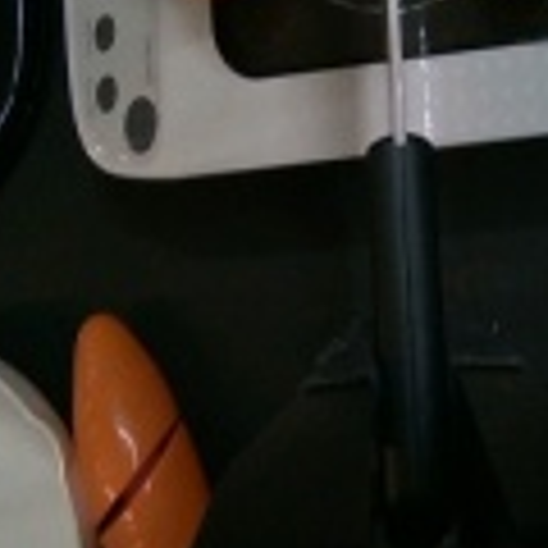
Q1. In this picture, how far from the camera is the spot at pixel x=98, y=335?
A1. 22.8 centimetres

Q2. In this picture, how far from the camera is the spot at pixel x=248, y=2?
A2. 21.7 centimetres

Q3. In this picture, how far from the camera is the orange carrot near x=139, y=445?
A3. 22.2 centimetres

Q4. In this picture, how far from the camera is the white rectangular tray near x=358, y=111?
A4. 20.7 centimetres

